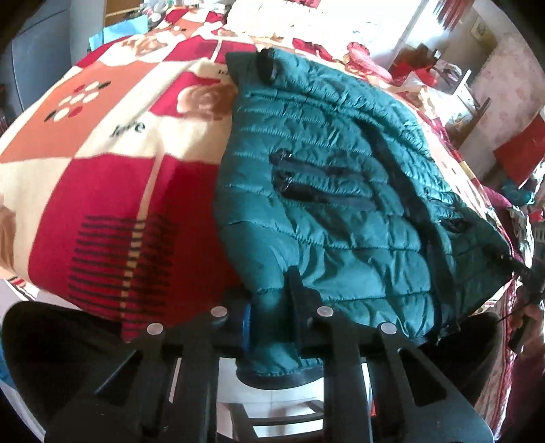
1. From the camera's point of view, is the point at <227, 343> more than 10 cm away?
No.
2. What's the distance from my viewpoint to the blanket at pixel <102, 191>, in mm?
About 162 mm.
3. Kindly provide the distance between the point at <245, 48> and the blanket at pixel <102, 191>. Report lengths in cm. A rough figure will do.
About 62 cm.
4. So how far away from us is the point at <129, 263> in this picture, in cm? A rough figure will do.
About 14 cm.
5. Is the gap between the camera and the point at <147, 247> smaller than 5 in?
No.
